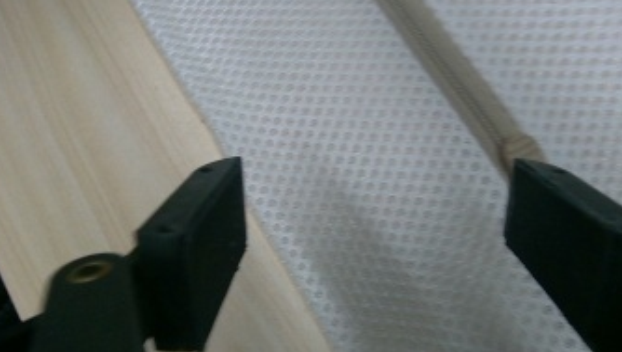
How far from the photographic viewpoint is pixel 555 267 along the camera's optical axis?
78mm

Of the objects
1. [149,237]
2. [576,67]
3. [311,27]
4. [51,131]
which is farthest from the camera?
[51,131]

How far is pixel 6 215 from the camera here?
163mm

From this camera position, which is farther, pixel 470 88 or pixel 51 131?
pixel 51 131

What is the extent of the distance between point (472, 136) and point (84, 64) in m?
0.147

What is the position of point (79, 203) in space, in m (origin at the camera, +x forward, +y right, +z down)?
(0.157, -0.086, 0.010)

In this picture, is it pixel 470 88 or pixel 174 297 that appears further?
pixel 470 88

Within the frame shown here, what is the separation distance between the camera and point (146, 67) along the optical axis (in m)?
0.156

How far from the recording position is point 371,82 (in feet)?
0.444

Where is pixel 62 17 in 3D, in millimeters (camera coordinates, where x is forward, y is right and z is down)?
(167, -99, -64)

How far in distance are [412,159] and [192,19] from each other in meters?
0.097

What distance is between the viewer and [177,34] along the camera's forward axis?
154 mm

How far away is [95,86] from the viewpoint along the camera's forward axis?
160mm

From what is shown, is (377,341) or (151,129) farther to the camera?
(151,129)

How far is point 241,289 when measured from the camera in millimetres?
140

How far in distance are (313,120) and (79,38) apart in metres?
0.102

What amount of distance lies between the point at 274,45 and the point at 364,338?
0.104 meters

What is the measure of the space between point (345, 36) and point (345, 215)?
0.203ft

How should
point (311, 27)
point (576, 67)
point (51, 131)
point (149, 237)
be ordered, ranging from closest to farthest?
point (149, 237) < point (576, 67) < point (311, 27) < point (51, 131)

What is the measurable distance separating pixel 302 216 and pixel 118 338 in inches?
3.39

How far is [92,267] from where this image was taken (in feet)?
0.224

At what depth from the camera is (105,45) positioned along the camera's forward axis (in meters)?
0.161

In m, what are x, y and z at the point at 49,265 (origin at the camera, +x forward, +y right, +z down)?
(0.157, -0.096, 0.033)
